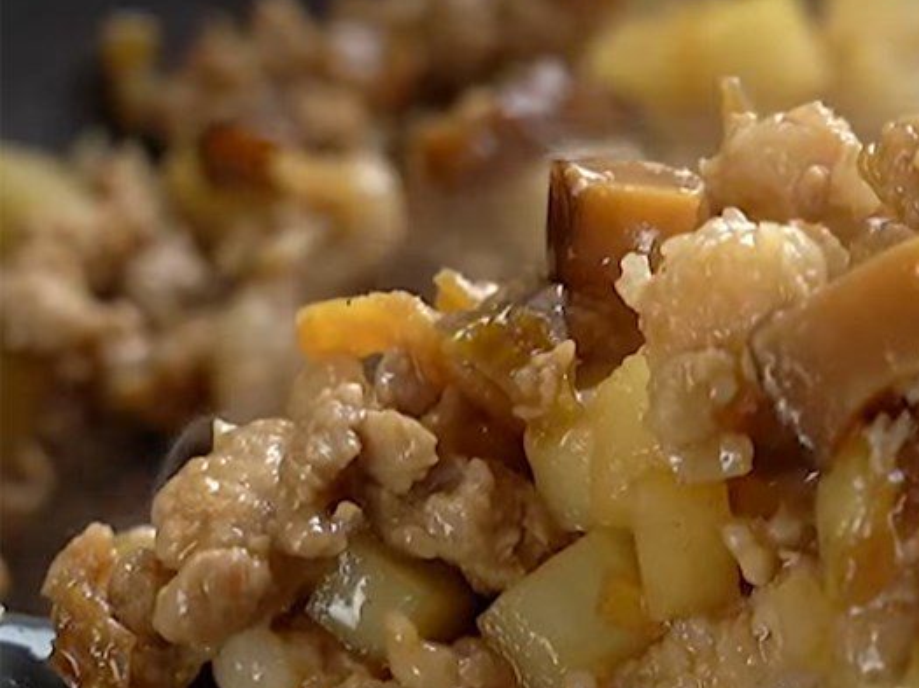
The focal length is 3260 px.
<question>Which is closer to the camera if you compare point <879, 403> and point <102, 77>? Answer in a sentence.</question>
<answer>Between point <879, 403> and point <102, 77>, the one that comes first in depth is point <879, 403>.</answer>
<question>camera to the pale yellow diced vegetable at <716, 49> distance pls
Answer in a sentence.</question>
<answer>The depth of the pale yellow diced vegetable at <716, 49> is 27.0 cm.</answer>
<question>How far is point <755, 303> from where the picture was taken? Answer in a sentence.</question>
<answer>The camera is separated from point <755, 303> by 15.3 cm.</answer>
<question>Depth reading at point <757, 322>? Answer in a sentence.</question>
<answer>The distance from the camera to point <757, 322> is 15.2 cm.</answer>
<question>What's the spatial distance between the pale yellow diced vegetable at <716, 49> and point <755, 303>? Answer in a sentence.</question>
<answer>The distance separating the pale yellow diced vegetable at <716, 49> and point <755, 303> is roughly 12.1 cm.</answer>
